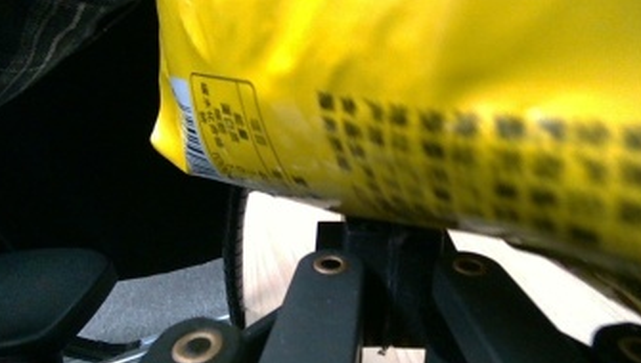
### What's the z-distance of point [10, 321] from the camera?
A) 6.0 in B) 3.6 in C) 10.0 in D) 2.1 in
C) 10.0 in

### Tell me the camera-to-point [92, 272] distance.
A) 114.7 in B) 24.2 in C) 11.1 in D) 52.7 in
C) 11.1 in

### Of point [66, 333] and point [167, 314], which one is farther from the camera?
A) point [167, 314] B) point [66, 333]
A) point [167, 314]

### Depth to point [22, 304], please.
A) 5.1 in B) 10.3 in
B) 10.3 in

